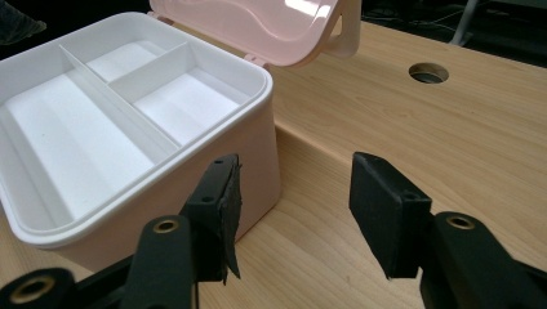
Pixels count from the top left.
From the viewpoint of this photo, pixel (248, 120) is 168 millimeters away.
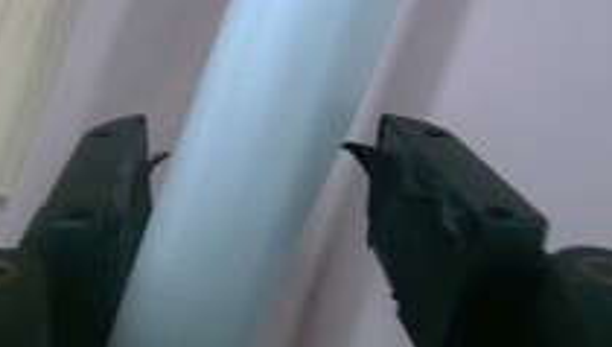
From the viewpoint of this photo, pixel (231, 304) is 82 millimeters away.
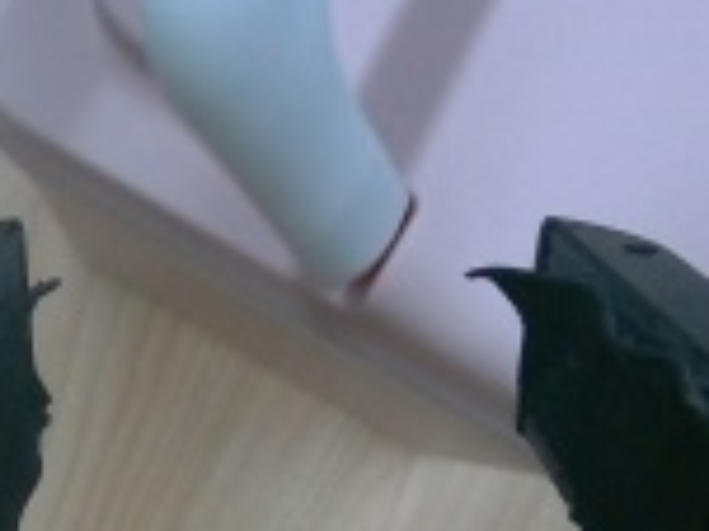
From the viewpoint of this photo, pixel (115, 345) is 294 millimeters away.
